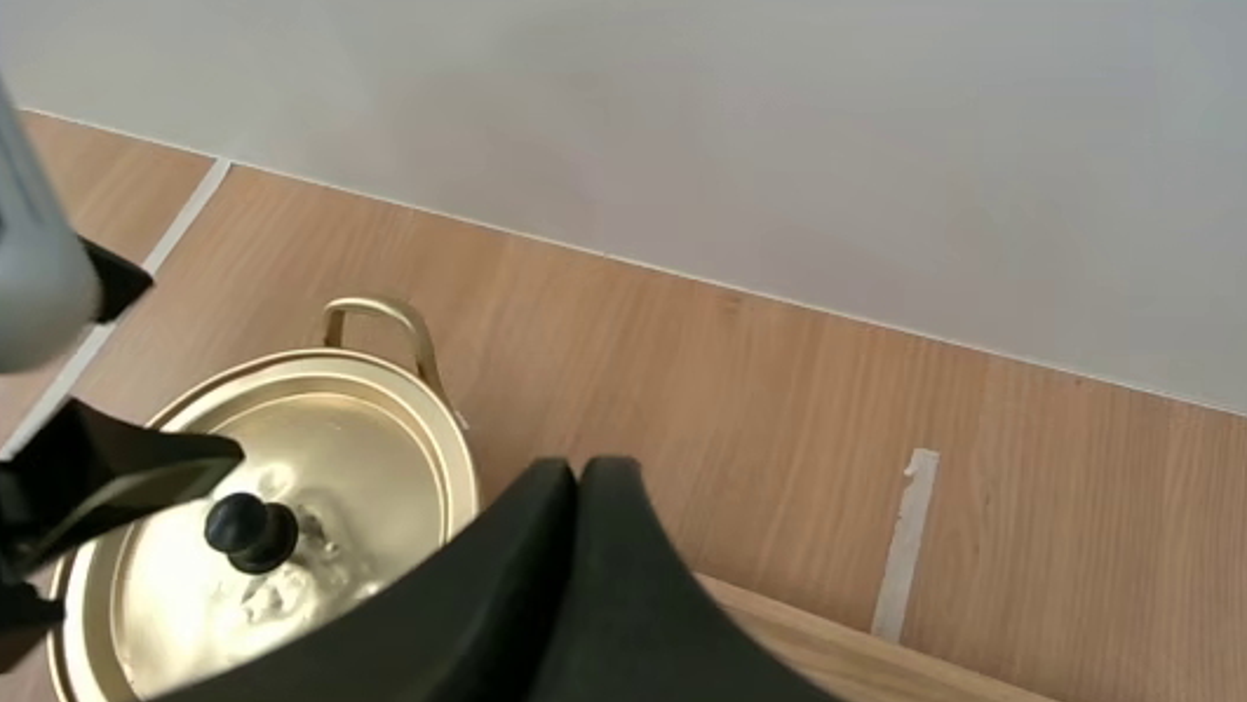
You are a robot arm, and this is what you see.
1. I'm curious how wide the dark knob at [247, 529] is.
About 3.3cm.
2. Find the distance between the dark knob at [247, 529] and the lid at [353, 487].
About 4.5cm.
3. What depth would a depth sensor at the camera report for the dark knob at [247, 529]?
About 33.2cm.
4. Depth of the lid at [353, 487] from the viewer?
About 36.8cm.
